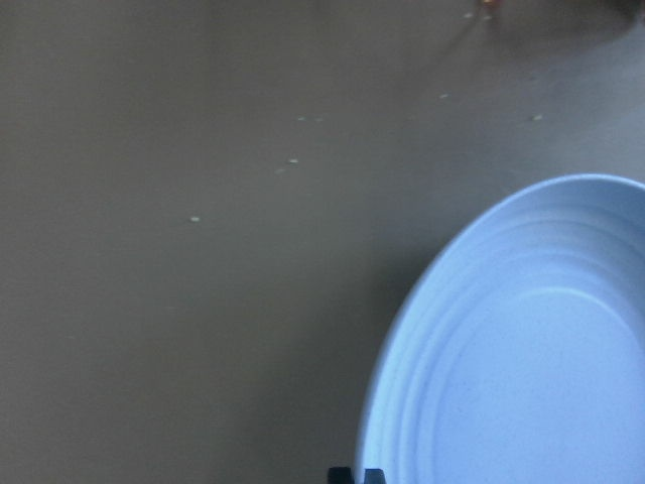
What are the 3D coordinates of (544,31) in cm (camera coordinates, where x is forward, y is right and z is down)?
(20.7, 9.8, -9.4)

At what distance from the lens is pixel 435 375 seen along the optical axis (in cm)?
17.7

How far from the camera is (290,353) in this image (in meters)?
0.188

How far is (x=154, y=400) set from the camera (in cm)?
18.2

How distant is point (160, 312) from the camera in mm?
184

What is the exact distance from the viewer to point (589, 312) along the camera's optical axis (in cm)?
20.6

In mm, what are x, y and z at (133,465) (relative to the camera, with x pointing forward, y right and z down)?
(180, -73, 85)

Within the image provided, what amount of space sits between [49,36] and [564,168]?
223 mm

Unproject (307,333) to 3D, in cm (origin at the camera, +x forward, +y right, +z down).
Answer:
(18.9, -0.6, 3.6)

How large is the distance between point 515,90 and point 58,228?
19.8 cm

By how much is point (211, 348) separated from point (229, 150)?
0.260 ft

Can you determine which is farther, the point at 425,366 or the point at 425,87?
the point at 425,87

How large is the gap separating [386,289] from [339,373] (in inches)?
1.54

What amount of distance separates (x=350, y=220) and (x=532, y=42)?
0.374ft

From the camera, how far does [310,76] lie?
195 millimetres

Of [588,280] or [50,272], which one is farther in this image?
[588,280]

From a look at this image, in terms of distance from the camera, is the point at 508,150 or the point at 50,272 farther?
the point at 508,150

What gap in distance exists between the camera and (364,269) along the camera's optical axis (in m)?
0.193

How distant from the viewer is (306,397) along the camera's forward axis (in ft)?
0.614

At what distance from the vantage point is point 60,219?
0.182 m

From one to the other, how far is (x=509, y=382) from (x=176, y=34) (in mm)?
195
